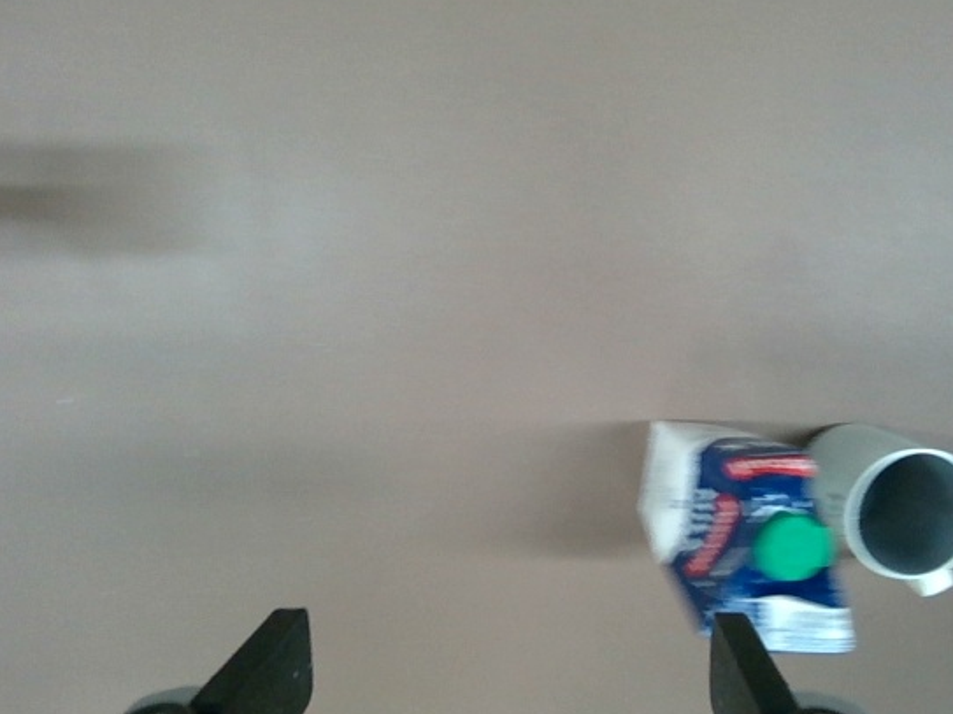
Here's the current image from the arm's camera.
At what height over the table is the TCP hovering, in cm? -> The tips are 34.0cm up.
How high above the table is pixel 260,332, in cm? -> It's 0.0cm up.
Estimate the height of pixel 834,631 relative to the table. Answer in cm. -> Its height is 20.1cm.
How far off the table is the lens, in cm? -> The camera is at 49.3cm.
